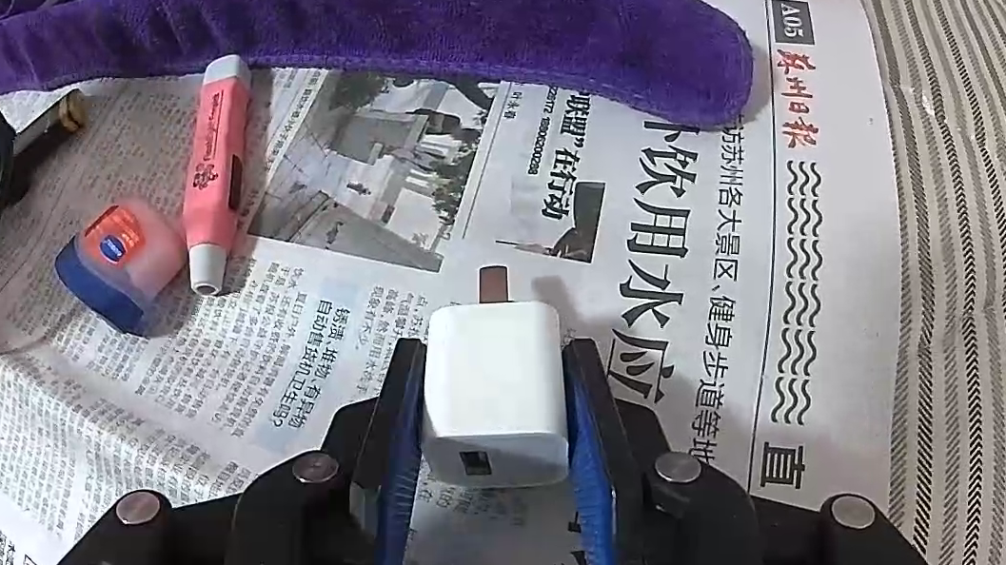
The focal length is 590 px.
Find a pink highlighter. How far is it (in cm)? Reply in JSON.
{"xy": [213, 181], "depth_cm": 15.5}
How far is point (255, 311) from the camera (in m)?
0.144
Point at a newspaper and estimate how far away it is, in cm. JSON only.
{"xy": [726, 266], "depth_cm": 13.0}
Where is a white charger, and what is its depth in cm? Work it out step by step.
Location: (493, 382)
Opposite edges: (424, 377), (562, 377)
Span in the image = 562 - 424 = 138 px
Actual span ≈ 2.4 cm
Depth = focal length · actual span / span in the image = 590 · 2.4 / 138 = 10.3 cm
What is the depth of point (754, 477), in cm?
10.4
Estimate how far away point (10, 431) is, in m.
0.124
